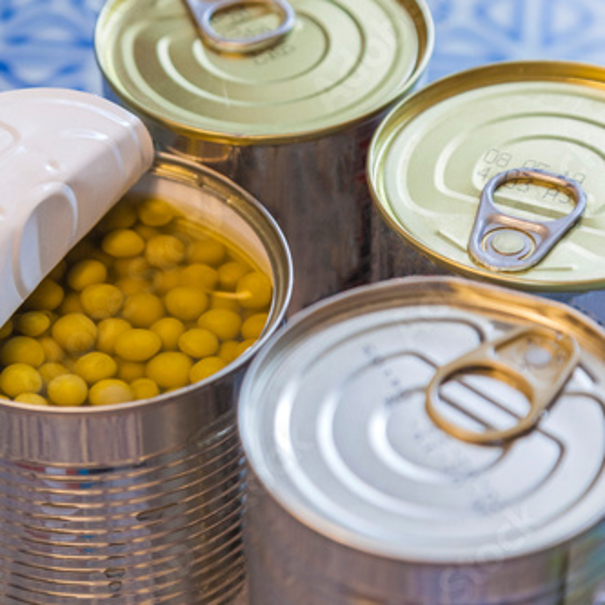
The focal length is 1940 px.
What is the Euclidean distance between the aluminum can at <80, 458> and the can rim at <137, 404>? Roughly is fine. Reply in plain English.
Around 16 mm.

